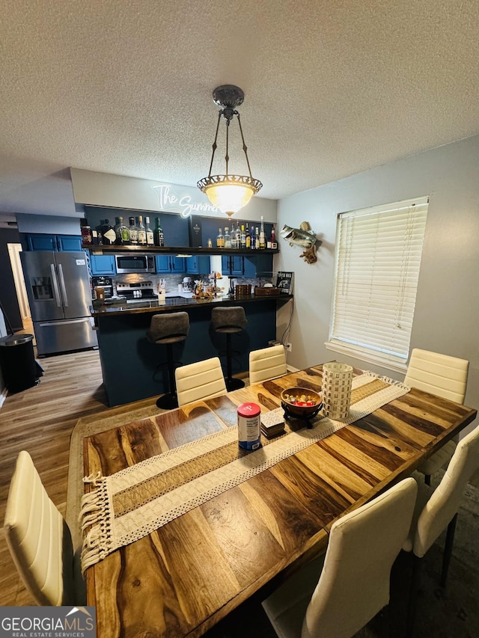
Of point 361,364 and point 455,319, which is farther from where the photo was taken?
point 361,364

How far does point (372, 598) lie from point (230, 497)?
56 cm

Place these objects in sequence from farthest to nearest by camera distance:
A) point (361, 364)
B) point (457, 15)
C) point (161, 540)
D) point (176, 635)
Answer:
point (361, 364) > point (457, 15) > point (161, 540) > point (176, 635)

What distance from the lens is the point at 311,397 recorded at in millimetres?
1440

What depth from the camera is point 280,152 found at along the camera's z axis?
220cm

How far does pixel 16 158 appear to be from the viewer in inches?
89.0

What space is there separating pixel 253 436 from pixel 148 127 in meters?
2.06

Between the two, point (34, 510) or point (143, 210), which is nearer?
point (34, 510)

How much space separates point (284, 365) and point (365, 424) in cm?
95

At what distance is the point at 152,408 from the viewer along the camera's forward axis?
291 cm

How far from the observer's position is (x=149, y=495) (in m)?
0.94

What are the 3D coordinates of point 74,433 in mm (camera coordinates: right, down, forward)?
(-1596, 1108, 2500)

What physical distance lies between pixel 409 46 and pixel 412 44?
0.6 inches

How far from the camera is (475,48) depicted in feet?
3.71

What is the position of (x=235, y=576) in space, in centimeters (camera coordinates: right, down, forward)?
(-1, 69, 69)

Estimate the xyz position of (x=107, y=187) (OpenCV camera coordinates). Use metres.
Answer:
(-1.39, -1.38, 2.71)

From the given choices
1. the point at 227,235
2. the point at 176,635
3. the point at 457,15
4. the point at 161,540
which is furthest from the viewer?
the point at 227,235

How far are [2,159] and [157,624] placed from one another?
332 centimetres

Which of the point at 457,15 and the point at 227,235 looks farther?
the point at 227,235

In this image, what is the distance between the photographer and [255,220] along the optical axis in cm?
376

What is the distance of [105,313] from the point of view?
8.26 feet

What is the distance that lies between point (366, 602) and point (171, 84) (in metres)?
2.34

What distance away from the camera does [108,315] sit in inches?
99.4
